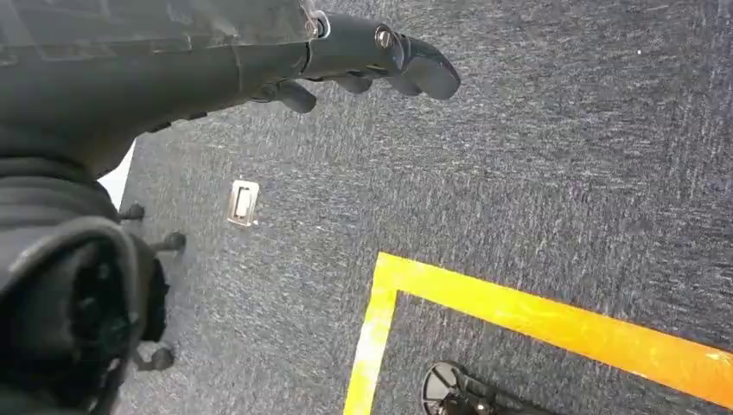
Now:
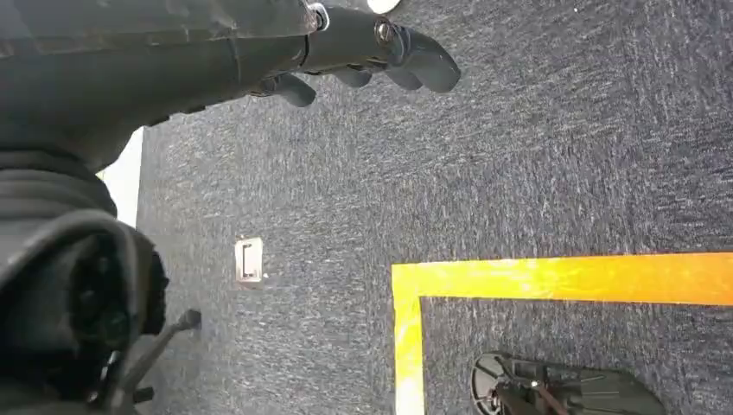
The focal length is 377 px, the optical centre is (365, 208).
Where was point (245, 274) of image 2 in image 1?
[236, 215]
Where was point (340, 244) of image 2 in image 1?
[334, 215]
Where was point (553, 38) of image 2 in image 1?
[606, 75]
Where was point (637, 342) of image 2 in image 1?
[586, 396]
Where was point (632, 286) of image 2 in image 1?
[599, 345]
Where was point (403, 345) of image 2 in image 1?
[370, 329]
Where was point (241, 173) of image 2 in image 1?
[253, 113]
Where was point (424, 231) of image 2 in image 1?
[419, 229]
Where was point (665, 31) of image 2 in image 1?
[722, 106]
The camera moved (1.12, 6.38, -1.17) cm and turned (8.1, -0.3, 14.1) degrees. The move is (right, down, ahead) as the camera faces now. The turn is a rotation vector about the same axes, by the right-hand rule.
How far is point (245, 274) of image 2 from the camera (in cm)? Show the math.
In image 1: (236, 215)
Lens distortion: small
Corrected for the turn = (236, 215) rotated by (-8.1, 0.3, -14.1) degrees = (248, 300)
Disparity in y = 300 − 274 = 26 px
Pixels from centre = 300 − 208 = 92 px
Depth = (focal length × move down − pixels from centre × move ahead) / disparity = (377 × 6.38 − 92 × (-1.17)) / 26 = (2405.26 − (-107.64)) / 26 = 2512.9 / 26 = 96.7 cm
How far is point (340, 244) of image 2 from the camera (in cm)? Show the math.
In image 1: (334, 215)
Lens distortion: small
Corrected for the turn = (334, 215) rotated by (-8.1, 0.3, -14.1) degrees = (345, 276)
Disparity in y = 276 − 244 = 32 px
Pixels from centre = 276 − 208 = 68 px
Depth = (focal length × move down − pixels from centre × move ahead) / disparity = (377 × 6.38 − 68 × (-1.17)) / 32 = (2405.26 − (-79.56)) / 32 = 2484.82 / 32 = 77.7 cm
